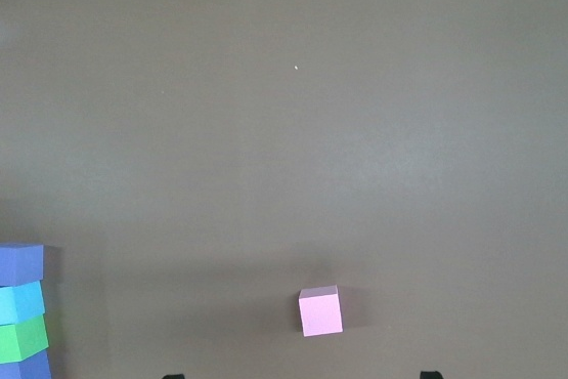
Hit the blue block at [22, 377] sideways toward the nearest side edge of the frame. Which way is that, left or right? left
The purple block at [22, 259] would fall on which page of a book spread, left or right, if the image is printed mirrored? right
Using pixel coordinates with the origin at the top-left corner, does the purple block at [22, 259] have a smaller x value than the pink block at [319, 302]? yes
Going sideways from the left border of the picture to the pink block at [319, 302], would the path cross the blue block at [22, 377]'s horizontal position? yes
